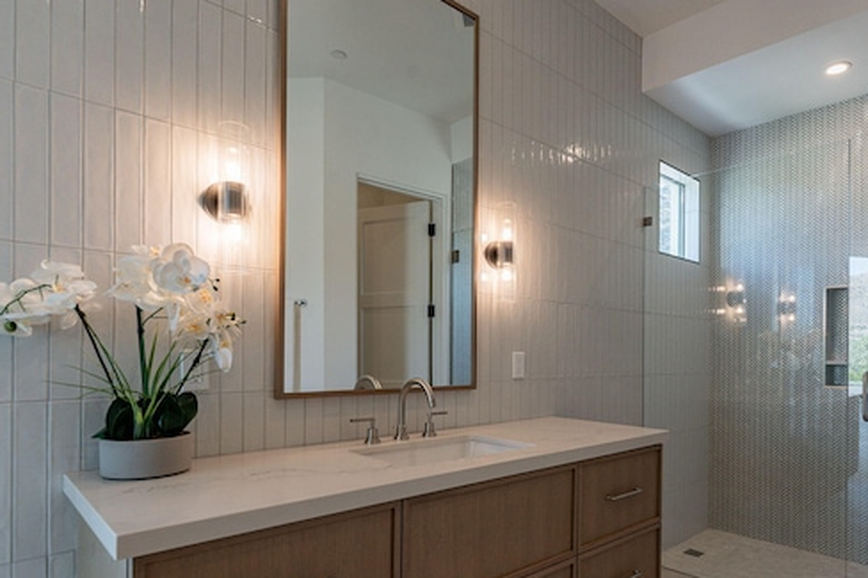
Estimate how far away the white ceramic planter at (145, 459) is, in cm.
120.8
